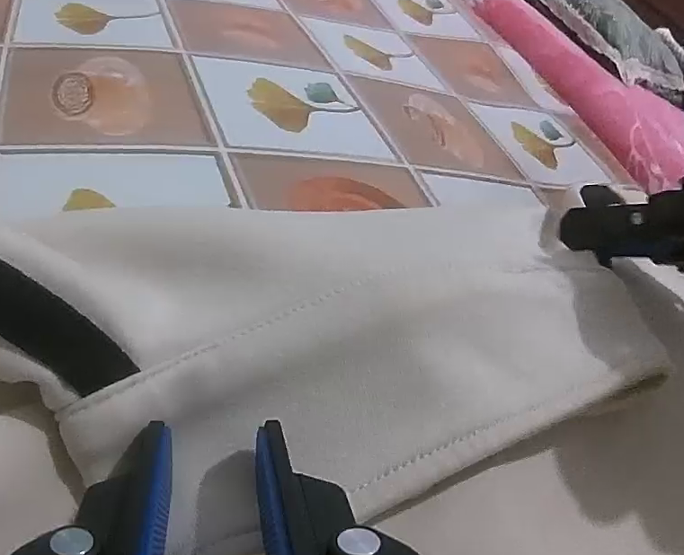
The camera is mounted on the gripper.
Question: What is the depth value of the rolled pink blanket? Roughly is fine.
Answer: around 475 mm

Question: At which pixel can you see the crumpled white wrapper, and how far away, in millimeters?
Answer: not visible

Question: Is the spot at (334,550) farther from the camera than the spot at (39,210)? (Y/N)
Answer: N

